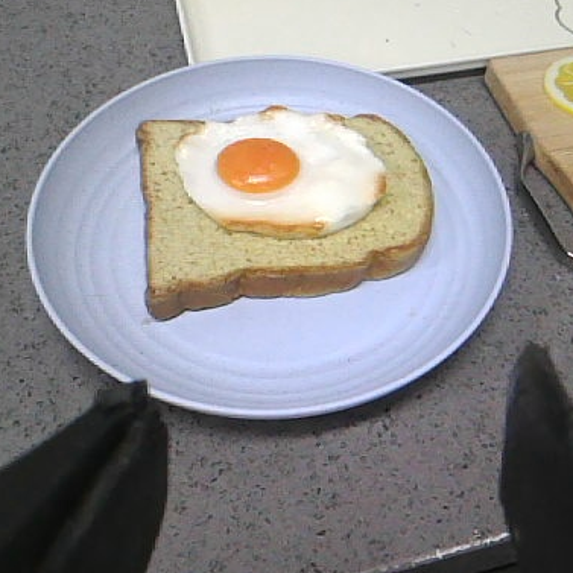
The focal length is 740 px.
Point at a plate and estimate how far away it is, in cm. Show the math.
Position in the image: (280, 357)
Edges: (26, 237), (511, 237)
Size in pixels = 511 - 26 = 485 px
Actual size: about 21.9 cm
Depth = focal length * actual size / size in pixels = 740 * 21.9 / 485 = 33.4 cm
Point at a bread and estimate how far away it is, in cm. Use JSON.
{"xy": [202, 266], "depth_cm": 33.7}
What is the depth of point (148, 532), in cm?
10.3
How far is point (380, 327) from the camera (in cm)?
34.7
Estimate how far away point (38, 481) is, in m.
0.08
